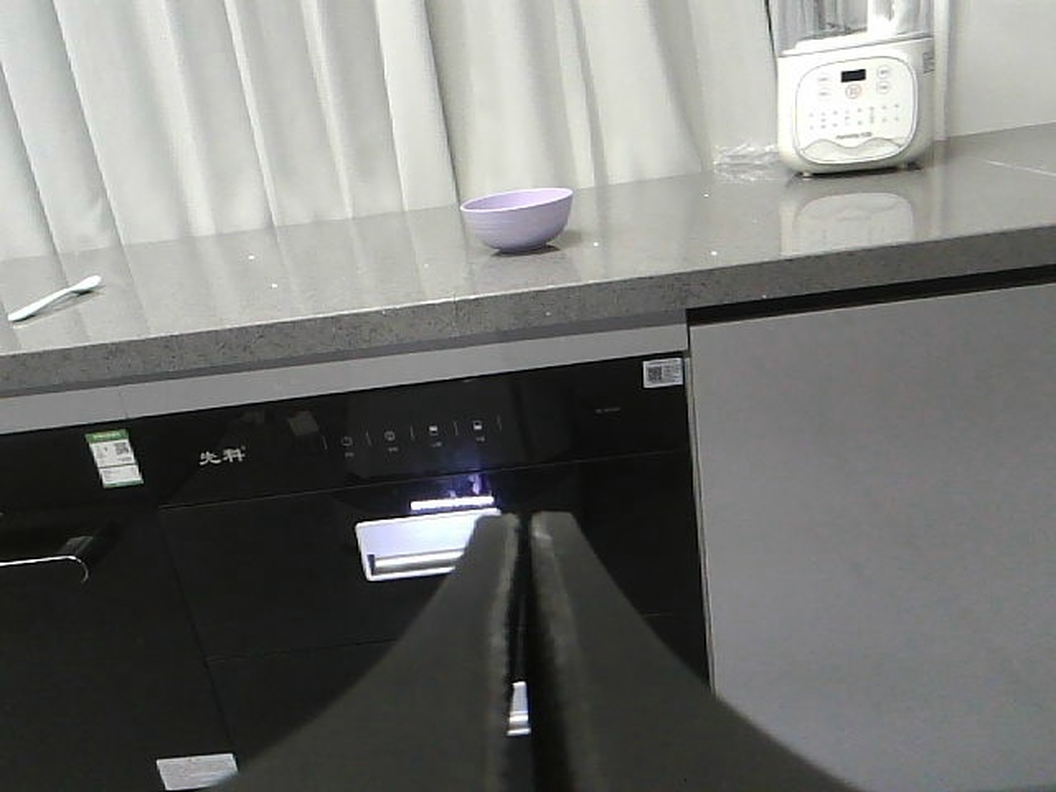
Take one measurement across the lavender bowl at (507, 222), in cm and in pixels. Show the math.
Real size ~ 11.2 cm
Opposite edges: (469, 226), (566, 216)
Apparent size = sqrt((566 - 469)**2 + (226 - 216)**2) = 98 px
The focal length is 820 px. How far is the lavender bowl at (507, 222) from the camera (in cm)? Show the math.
Depth = focal length * real size / apparent size = 820 * 11.2 / 98 = 93.7 cm
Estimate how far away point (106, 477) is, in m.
0.901
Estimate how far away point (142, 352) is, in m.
0.833
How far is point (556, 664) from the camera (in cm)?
8.4
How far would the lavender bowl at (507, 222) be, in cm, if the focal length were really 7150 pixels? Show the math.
Depth = focal length * real size / apparent size = 7150 * 11.2 / 98 = 817.1 cm
